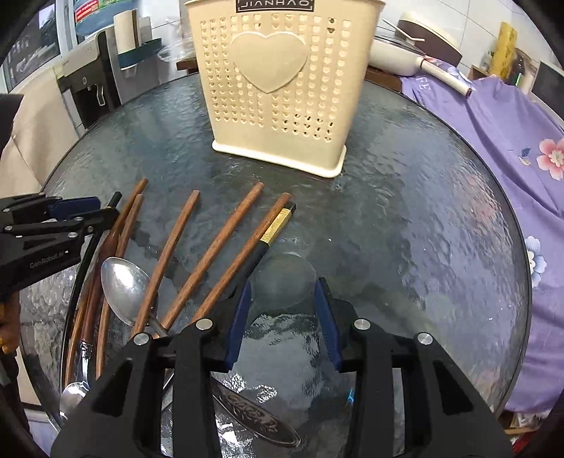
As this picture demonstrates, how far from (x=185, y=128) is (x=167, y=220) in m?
0.152

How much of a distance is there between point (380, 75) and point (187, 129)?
60.1 centimetres

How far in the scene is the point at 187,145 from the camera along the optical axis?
219 mm

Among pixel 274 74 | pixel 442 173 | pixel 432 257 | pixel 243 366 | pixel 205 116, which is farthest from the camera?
pixel 205 116

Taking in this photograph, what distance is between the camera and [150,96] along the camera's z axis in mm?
341

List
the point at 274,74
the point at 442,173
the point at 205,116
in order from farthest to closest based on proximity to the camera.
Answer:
the point at 205,116, the point at 442,173, the point at 274,74

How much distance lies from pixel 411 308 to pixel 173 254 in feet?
0.571

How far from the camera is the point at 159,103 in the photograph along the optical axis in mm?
308

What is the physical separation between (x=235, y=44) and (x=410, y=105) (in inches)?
16.10

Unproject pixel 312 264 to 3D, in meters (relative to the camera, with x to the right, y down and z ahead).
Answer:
(0.020, 0.025, 0.143)

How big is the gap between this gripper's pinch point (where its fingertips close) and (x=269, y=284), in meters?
0.010

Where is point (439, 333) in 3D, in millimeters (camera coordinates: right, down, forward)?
(114, 77, 111)

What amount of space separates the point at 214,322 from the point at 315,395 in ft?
0.252

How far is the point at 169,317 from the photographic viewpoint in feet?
0.360

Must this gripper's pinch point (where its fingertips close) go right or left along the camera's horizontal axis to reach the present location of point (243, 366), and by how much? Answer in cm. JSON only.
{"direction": "left", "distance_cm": 2.3}

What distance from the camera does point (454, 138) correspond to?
0.288m

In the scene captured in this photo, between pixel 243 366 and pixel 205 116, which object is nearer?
pixel 243 366

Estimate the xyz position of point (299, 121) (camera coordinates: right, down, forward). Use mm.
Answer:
(14, -83, 154)

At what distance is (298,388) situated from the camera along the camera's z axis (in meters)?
0.097

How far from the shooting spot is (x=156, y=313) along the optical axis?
118mm

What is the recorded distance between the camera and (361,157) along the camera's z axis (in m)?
0.214

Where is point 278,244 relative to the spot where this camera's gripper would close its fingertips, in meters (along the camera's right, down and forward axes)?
(-0.003, -0.024, 0.022)

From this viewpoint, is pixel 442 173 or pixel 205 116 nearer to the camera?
pixel 442 173

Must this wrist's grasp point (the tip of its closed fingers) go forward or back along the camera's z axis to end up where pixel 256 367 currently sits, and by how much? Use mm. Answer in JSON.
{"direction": "back", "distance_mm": 25}

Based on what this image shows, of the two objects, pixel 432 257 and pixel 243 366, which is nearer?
pixel 243 366

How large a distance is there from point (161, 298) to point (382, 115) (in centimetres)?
37.3

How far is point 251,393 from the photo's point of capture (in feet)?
0.311
